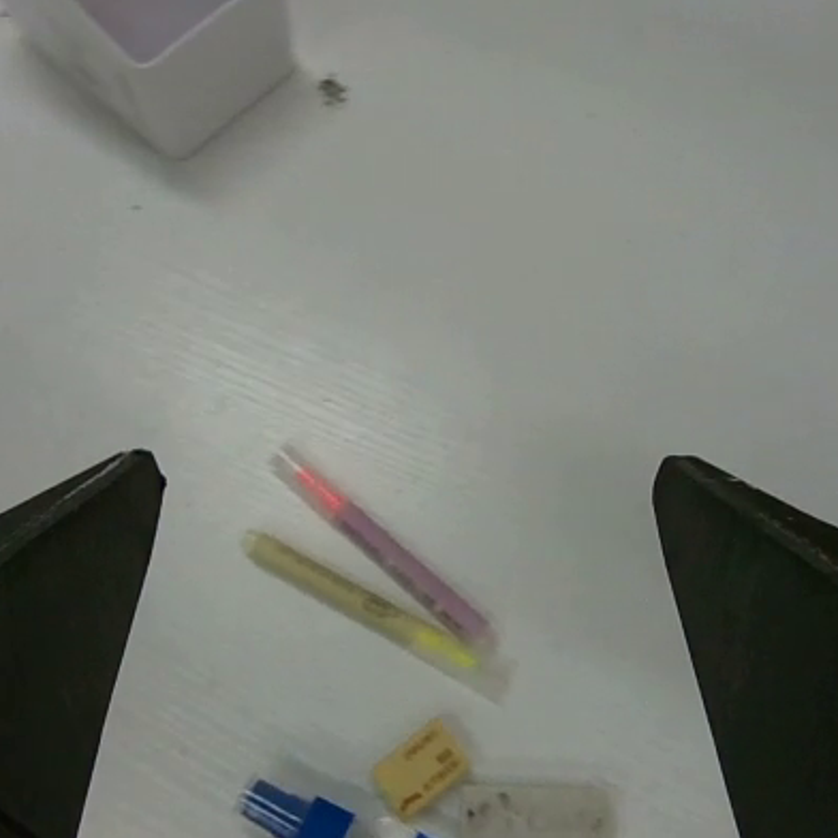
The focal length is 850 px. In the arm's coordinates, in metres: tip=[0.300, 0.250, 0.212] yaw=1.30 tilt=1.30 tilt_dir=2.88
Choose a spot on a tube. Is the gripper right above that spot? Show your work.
Tube: pixel (313, 830)
Where the gripper would land: (413, 629)
Error right in the picture ≈ -0.035 m
Error up in the picture ≈ -0.070 m
Picture right, in the arm's axes = (cos(yaw), sin(yaw)) = (cos(1.30), sin(1.30)) = (0.267, 0.964)
Picture up, in the arm's axes = (-sin(yaw), cos(yaw)) = (-0.964, 0.267)
Move = error right × picture right + error up × picture up = -0.035 × (0.267, 0.964) + (-0.070) × (-0.964, 0.267) = (0.058, -0.052) m
Target = tip + move = (0.300, 0.250) + (0.058, -0.052) = (0.358, 0.198) m
Length of the move = √(0.058² + (-0.052)²) = 0.078 m
Lined up (within 0.02 m)? 0.078 ≥ 0.02, so no
